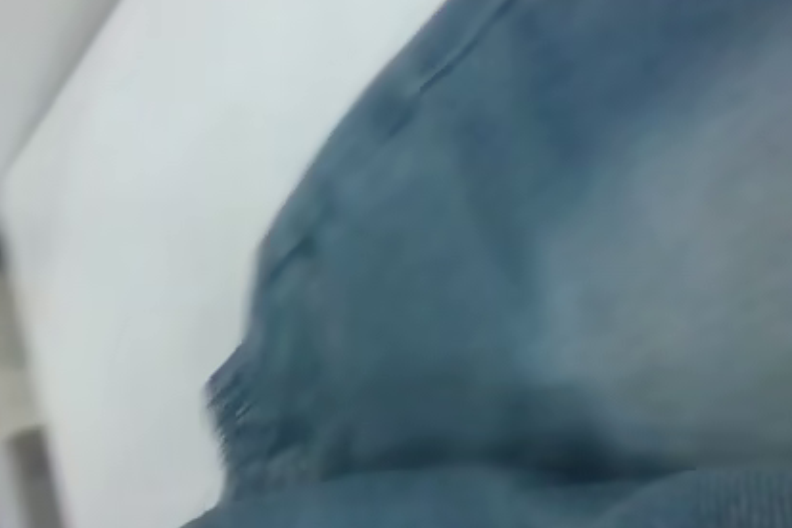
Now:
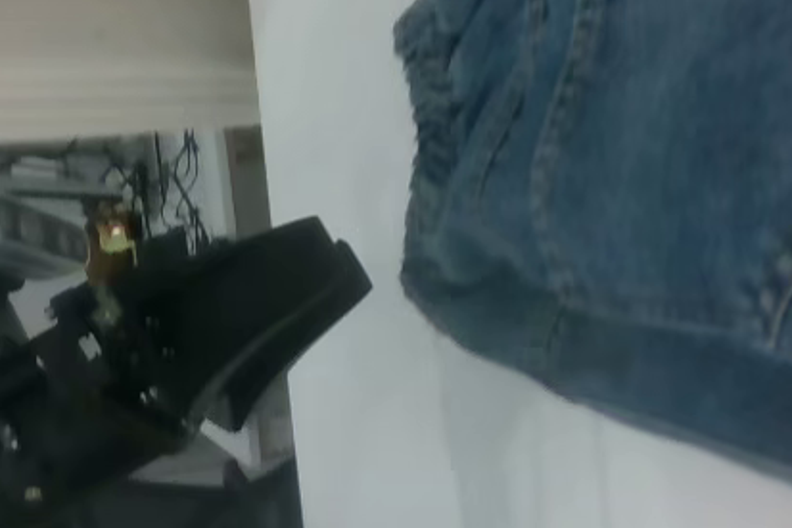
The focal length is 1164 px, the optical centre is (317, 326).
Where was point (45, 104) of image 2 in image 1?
out of view
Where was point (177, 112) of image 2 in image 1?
out of view
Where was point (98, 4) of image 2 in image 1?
out of view
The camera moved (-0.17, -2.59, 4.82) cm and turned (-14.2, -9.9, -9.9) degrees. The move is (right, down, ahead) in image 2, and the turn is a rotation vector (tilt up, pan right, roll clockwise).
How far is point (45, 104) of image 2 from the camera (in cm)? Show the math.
Match in image 1: out of view, so can't triangulate
Estimated depth ≈ 83.4 cm
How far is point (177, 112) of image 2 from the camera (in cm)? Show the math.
Match in image 1: out of view, so can't triangulate
Estimated depth ≈ 88.5 cm
